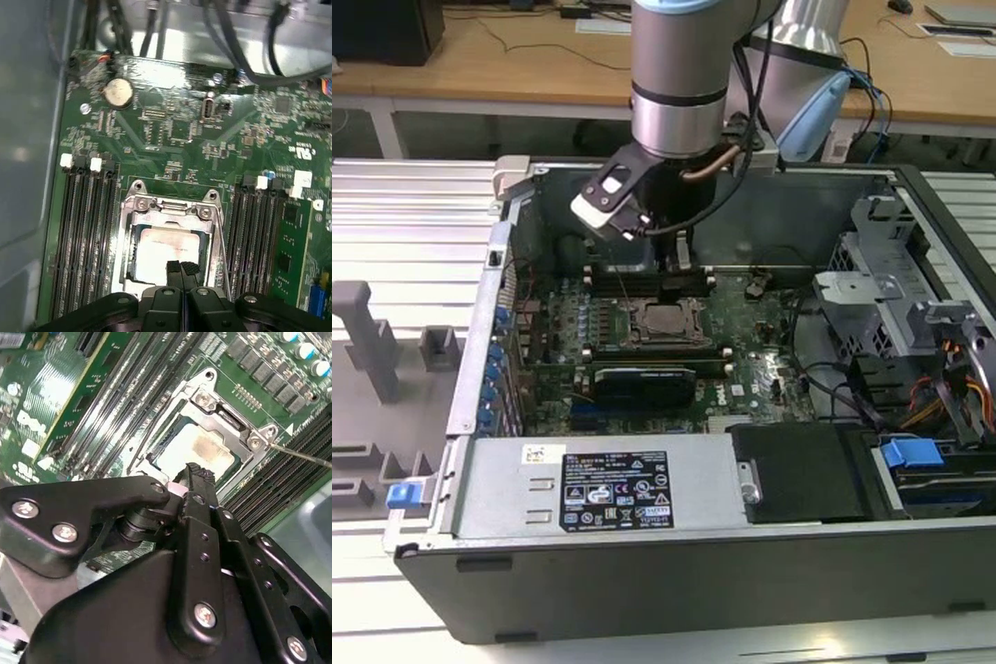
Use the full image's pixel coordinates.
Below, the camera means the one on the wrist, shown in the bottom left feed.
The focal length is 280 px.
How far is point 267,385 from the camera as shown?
16.2 cm

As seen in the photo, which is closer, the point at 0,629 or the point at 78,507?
the point at 78,507

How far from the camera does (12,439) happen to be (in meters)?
0.196

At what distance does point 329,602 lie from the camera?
0.308 feet

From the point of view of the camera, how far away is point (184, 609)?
0.200 ft

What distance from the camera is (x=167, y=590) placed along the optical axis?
7.3cm

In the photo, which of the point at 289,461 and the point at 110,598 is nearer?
the point at 110,598

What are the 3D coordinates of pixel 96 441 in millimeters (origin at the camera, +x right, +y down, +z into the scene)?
(-48, -39, 191)

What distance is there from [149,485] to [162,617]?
5.7cm

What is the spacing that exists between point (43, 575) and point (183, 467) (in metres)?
0.138

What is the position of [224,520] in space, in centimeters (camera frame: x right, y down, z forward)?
(2.5, 1.0, 11.9)

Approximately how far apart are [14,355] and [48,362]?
0.024 meters

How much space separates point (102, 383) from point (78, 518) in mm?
120

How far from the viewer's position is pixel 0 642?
0.184 metres

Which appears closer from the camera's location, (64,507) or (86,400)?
(64,507)

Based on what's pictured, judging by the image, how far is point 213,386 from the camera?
0.555 ft

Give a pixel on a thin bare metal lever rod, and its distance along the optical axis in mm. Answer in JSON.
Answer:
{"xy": [312, 458], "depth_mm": 189}

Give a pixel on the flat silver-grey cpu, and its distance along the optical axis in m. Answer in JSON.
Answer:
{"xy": [198, 449], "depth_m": 0.185}

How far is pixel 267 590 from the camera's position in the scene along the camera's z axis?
0.080 m
